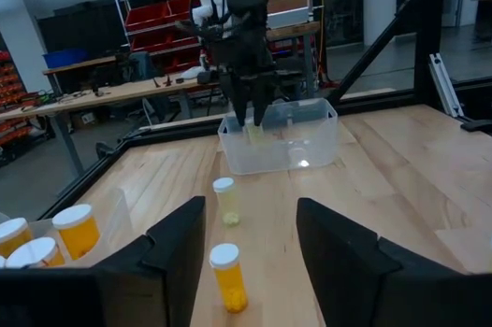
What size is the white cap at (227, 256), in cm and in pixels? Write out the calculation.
Real size ≈ 2.5 cm
Edges: (209, 256), (238, 256)
Apparent size = 238 - 209 = 29 px
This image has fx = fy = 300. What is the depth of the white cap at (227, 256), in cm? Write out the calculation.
Depth = focal length × real size / apparent size = 300 × 2.5 / 29 = 25.9 cm
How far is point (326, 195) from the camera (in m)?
0.427
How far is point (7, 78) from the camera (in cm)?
425.1
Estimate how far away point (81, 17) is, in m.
4.288
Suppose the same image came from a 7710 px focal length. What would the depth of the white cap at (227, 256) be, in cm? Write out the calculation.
Depth = focal length × real size / apparent size = 7710 × 2.5 / 29 = 664.7 cm
